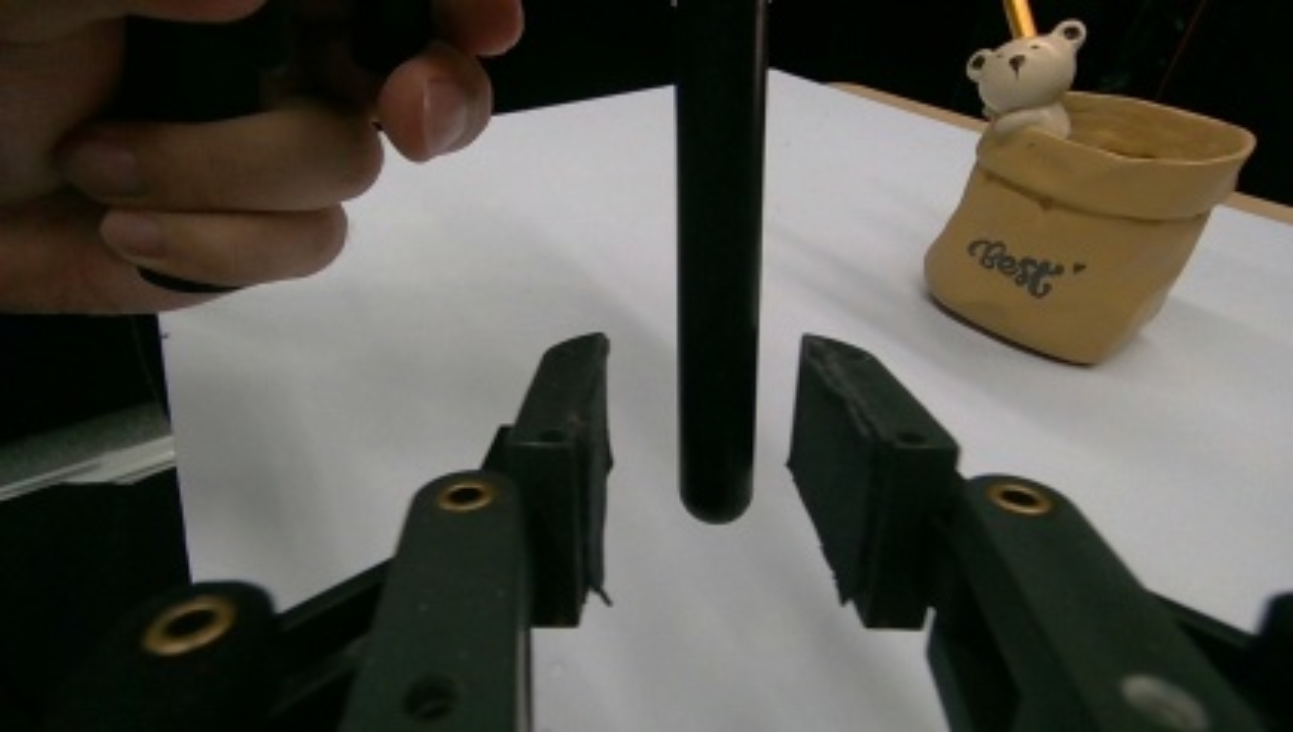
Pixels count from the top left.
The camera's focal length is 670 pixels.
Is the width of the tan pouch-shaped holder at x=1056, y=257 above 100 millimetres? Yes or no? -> no
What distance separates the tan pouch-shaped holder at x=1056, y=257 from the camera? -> 22.3 centimetres
